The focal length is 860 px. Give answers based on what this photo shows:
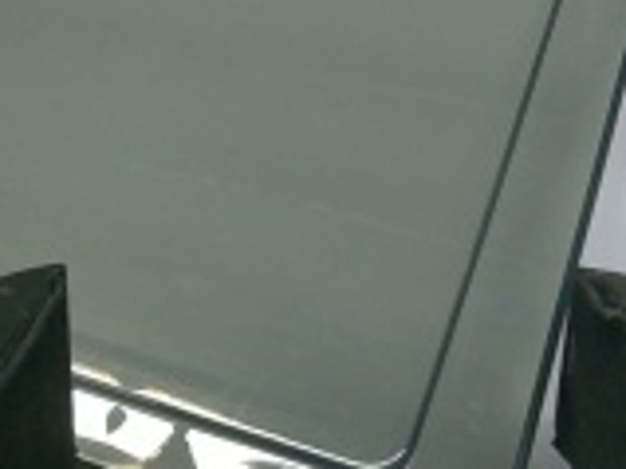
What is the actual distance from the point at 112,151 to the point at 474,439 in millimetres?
81

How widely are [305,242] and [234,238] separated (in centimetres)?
1.1

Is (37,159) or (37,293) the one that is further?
(37,159)

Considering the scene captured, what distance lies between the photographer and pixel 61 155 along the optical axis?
0.492 ft

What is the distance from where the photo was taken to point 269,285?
12.9cm

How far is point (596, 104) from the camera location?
0.442 ft

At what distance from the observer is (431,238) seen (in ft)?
0.42

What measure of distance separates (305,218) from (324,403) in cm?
3.2

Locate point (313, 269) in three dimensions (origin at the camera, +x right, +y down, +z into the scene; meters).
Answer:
(0.000, 0.005, 0.129)

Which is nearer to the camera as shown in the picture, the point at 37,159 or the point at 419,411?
the point at 419,411

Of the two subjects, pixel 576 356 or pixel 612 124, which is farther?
pixel 612 124

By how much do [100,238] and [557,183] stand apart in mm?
69

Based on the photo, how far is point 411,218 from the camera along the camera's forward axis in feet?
0.43

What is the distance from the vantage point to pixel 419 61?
14.9 cm

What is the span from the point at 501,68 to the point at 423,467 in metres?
0.07

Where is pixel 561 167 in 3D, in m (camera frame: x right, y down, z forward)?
(0.036, -0.010, 0.130)

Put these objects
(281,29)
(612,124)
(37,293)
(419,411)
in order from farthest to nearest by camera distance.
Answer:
1. (281,29)
2. (612,124)
3. (419,411)
4. (37,293)

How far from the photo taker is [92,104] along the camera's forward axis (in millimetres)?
157

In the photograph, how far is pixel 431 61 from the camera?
5.86 inches

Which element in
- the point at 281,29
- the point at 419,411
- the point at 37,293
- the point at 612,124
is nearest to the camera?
the point at 37,293

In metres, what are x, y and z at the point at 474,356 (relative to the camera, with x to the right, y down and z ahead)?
(0.020, 0.016, 0.110)

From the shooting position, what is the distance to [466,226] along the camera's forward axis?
0.421 feet
